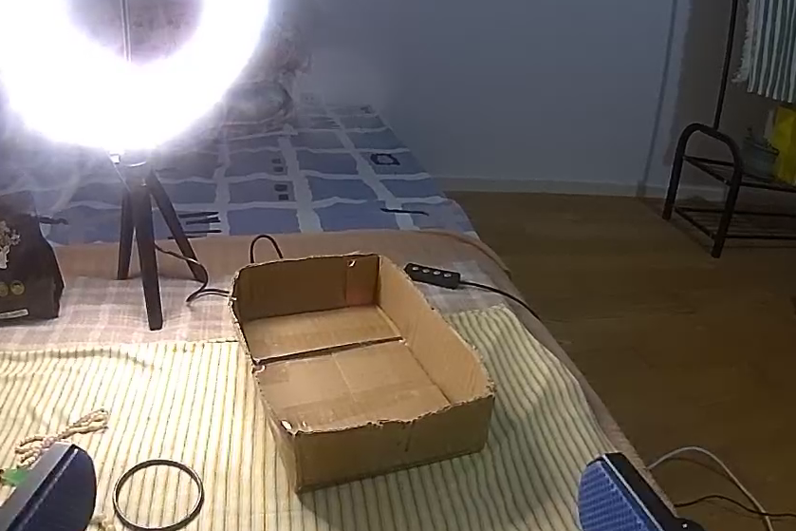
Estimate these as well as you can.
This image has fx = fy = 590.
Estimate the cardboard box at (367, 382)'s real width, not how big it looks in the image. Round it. About 19 centimetres
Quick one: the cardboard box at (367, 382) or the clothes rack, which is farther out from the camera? The clothes rack
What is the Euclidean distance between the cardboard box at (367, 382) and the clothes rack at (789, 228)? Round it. About 234 centimetres
